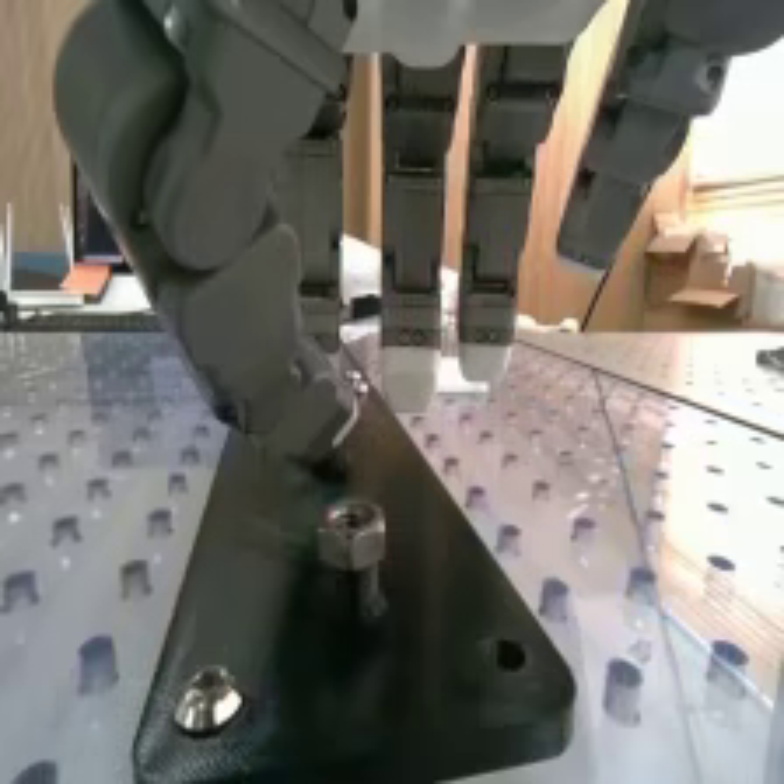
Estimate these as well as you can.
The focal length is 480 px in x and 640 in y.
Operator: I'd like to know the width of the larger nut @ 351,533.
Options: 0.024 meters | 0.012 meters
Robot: 0.012 meters
